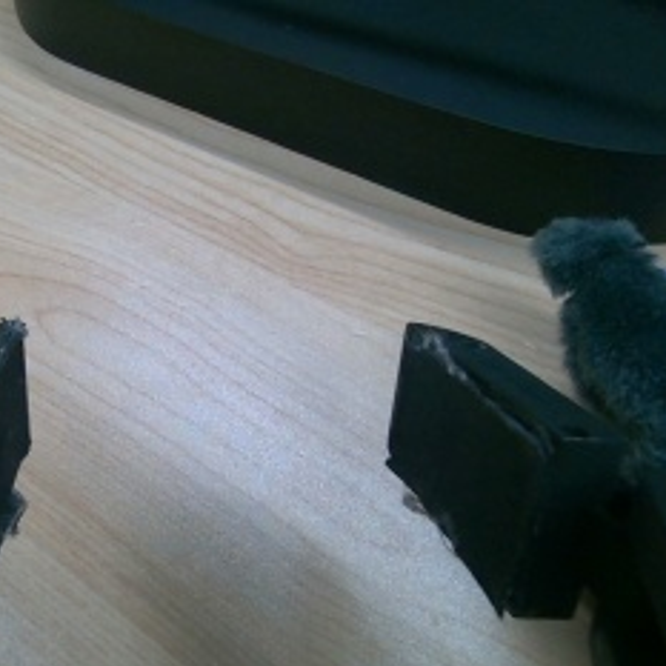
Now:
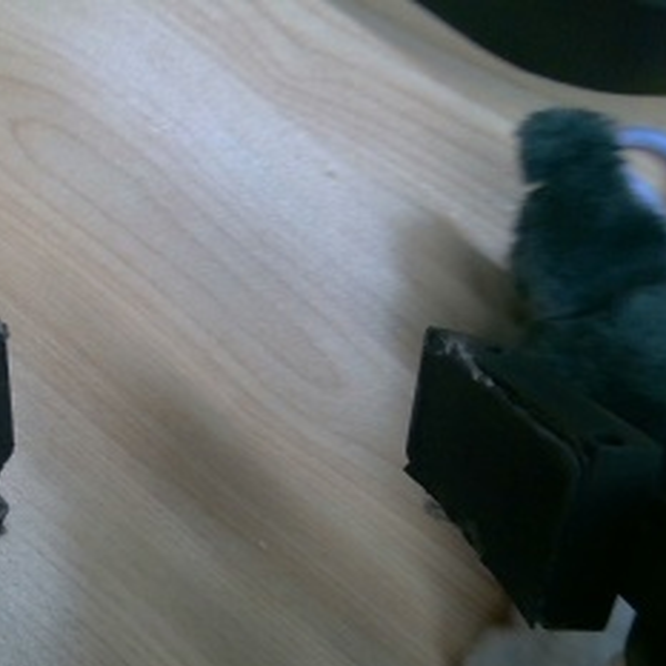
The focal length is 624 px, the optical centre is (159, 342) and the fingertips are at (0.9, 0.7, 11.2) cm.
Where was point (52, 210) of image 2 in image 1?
[73, 384]
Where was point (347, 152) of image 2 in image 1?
[368, 313]
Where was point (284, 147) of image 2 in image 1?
[306, 314]
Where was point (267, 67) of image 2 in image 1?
[277, 251]
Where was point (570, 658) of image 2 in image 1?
out of view
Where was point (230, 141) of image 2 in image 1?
[250, 313]
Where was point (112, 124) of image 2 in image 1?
[134, 307]
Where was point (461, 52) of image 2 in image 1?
[459, 226]
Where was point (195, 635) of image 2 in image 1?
out of view
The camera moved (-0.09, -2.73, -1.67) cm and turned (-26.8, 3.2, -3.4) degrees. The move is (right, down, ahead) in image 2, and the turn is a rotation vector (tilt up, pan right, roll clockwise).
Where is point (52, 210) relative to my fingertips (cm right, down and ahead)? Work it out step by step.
Match in image 1: (73, 384)
Lens distortion: small
Corrected for the turn = (73, 384) rotated by (26.8, -3.2, 3.4) degrees = (34, 70)
Disparity in y = 70 - 210 = -140 px
Pixels from centre = 70 - 342 = -272 px
Depth = (focal length * move down - pixels from centre * move ahead) / disparity = (624 * (-2.73) - (-272) * (-1.67)) / (-140) = (-1703.52 - 454.24) / (-140) = -2157.76 / (-140) = 15.4 cm
Right of the camera = (x - centre x) * depth / focal length = (52 - 159) * 15.4 / 624 = -2.6 cm
Down from the camera = (y - centre y) * depth / focal length = (210 - 342) * 15.4 / 624 = -3.3 cm
Offset = (right, down, depth) - fingertips = (-2.6, -3.3, 15.4) - (0.9, 0.7, 11.2) = (-3.5, -4.0, 4.2) cm
Between the fingers? no
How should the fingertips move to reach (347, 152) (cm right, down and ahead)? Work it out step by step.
Match in image 1: (368, 313)
Lens distortion: small
Corrected for the turn = (368, 313) rotated by (26.8, -3.2, 3.4) degrees = (367, 8)
Disparity in y = 8 - 152 = -144 px
Pixels from centre = 8 - 342 = -334 px
Depth = (focal length * move down - pixels from centre * move ahead) / disparity = (624 * (-2.73) - (-334) * (-1.67)) / (-144) = (-1703.52 - 557.78) / (-144) = -2261.3 / (-144) = 15.7 cm
Right of the camera = (x - centre x) * depth / focal length = (347 - 159) * 15.7 / 624 = 4.7 cm
Down from the camera = (y - centre y) * depth / focal length = (152 - 342) * 15.7 / 624 = -4.8 cm
Offset = (right, down, depth) - fingertips = (4.7, -4.8, 15.7) - (0.9, 0.7, 11.2) = (3.8, -5.5, 4.5) cm
Between the fingers? no
